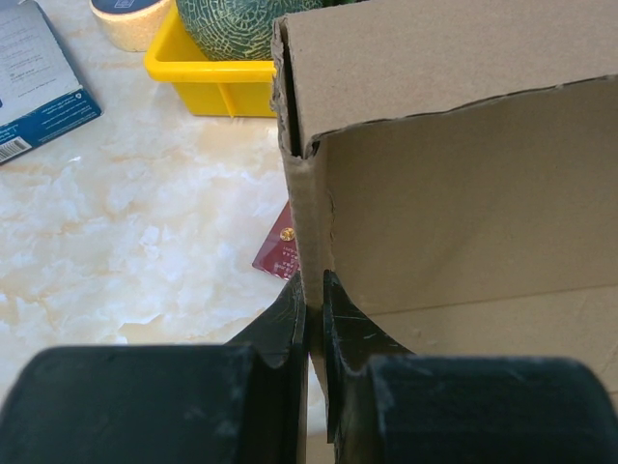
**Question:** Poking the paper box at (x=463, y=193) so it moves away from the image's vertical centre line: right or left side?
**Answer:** Left.

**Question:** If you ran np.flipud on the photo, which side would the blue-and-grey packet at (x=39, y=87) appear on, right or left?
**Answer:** Left.

